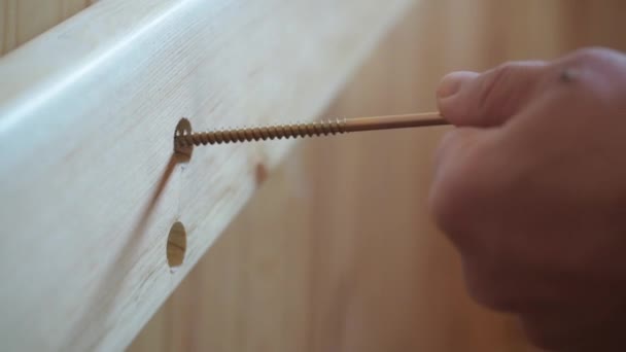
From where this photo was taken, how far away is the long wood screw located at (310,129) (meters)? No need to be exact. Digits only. 0.34
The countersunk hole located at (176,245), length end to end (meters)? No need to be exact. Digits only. 0.02
